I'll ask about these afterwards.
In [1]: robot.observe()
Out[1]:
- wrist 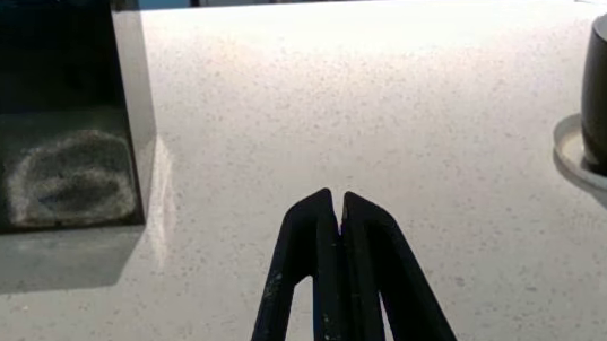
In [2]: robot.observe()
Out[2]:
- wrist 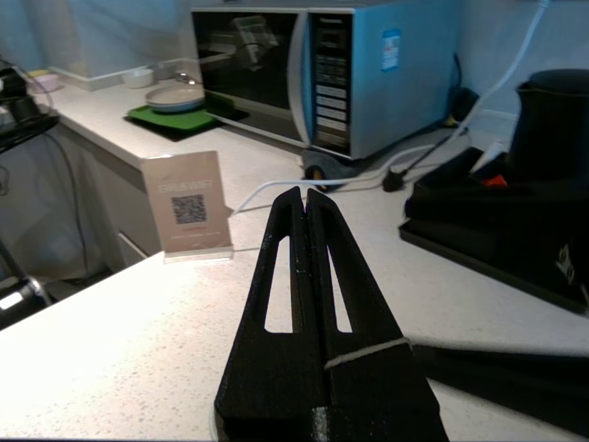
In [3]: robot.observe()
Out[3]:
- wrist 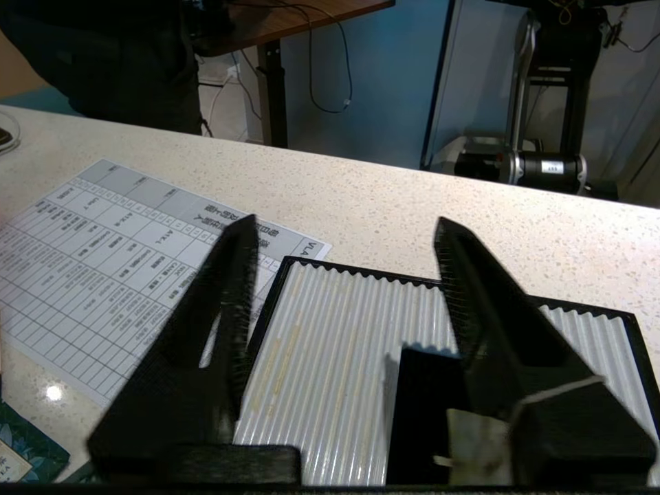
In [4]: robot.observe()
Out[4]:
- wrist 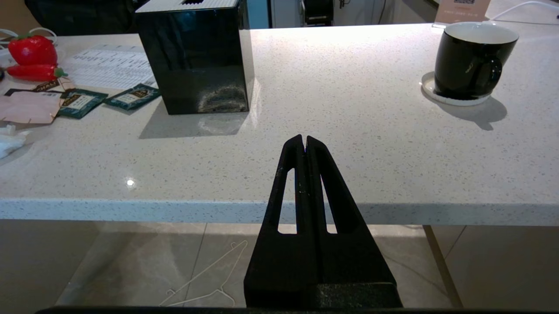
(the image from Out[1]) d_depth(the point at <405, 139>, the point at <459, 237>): 10.5 cm
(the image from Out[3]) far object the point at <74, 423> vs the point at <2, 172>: The point at <2, 172>
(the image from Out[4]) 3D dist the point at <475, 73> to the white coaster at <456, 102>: 5.1 cm
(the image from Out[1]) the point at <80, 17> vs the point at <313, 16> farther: The point at <313, 16>
